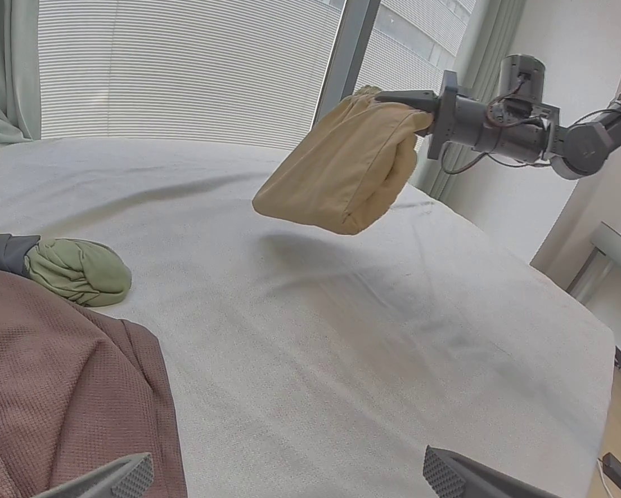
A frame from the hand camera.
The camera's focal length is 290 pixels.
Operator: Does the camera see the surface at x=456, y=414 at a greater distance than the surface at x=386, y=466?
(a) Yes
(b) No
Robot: (a) Yes
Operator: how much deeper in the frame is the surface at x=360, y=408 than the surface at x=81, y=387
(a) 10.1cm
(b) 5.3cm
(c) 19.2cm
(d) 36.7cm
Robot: (a) 10.1cm
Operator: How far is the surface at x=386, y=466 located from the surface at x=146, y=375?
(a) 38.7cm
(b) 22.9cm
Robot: (b) 22.9cm
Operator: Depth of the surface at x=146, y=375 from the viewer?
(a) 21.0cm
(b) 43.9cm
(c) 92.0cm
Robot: (a) 21.0cm
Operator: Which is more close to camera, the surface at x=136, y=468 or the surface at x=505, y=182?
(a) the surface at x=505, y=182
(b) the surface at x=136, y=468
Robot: (b) the surface at x=136, y=468
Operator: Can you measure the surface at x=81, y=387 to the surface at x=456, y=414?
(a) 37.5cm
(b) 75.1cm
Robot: (a) 37.5cm
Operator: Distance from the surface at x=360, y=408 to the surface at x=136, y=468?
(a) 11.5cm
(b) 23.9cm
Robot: (b) 23.9cm
